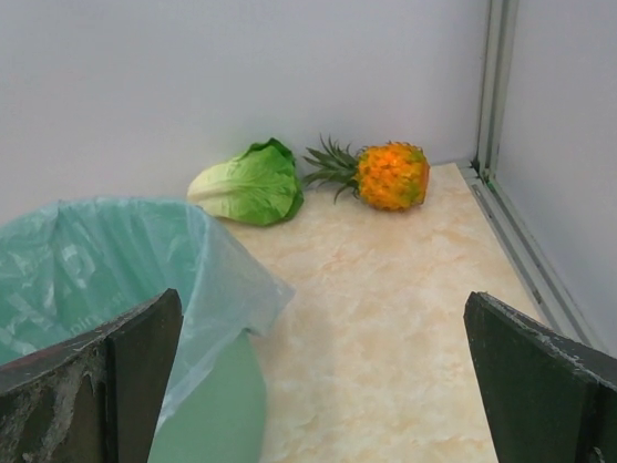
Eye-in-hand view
I need to move sideways to line up with the thin crinkly bag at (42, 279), and the move is twenty-five centimetres to the left.
The distance from the camera to the thin crinkly bag comes out to forty-one centimetres.
